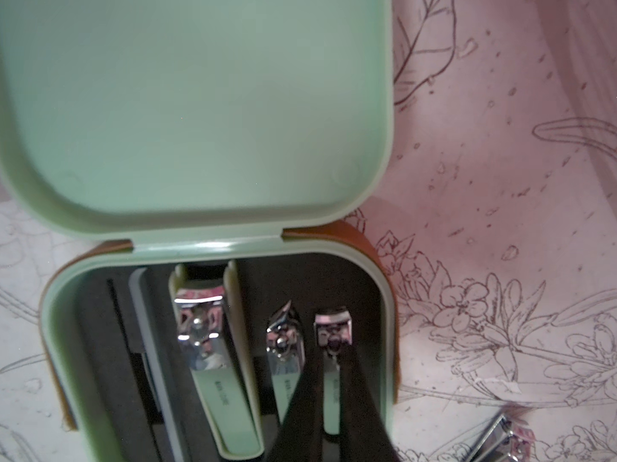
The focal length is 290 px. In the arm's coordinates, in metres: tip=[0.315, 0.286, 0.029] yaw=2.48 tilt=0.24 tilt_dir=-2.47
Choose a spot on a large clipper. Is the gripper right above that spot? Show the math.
Large clipper: pixel (211, 349)
Where the gripper would land: (330, 325)
Offset right in the image ≈ -0.037 m
Offset up in the image ≈ 0.009 m, after correcting for the viewing angle (in raw pixels, the point is below the landing spot)
Image right, in the arm's axes = (cos(yaw), sin(yaw)) = (cos(2.48), sin(2.48)) = (-0.789, 0.614)
Image up, in the arm's axes = (-sin(yaw), cos(yaw)) = (-0.614, -0.789)
Move = offset right * image right + offset up * image up = -0.037 * (-0.789, 0.614) + 0.009 * (-0.614, -0.789) = (0.024, -0.030) m
New position = tip + move = (0.315, 0.286) + (0.024, -0.030) = (0.339, 0.256) m
Length of the move = sqrt(0.024^2 + (-0.030)^2) = 0.038 m
Lined up (within 0.02 m)? 0.038 >= 0.02, so no
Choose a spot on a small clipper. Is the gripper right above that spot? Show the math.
Small clipper: pixel (332, 327)
Where the gripper would land: (330, 325)
Offset right in the image ≈ 0.000 m
Offset up in the image ≈ 0.011 m
Image right, in the arm's axes = (cos(yaw), sin(yaw)) = (cos(2.48), sin(2.48)) = (-0.789, 0.614)
Image up, in the arm's axes = (-sin(yaw), cos(yaw)) = (-0.614, -0.789)
Move = offset right * image right + offset up * image up = 0.000 * (-0.789, 0.614) + 0.011 * (-0.614, -0.789) = (-0.007, -0.009) m
New position = tip + move = (0.315, 0.286) + (-0.007, -0.009) = (0.308, 0.277) m
Length of the move = sqrt((-0.007)^2 + (-0.009)^2) = 0.011 m
Lined up (within 0.02 m)? 0.011 < 0.02, so yes
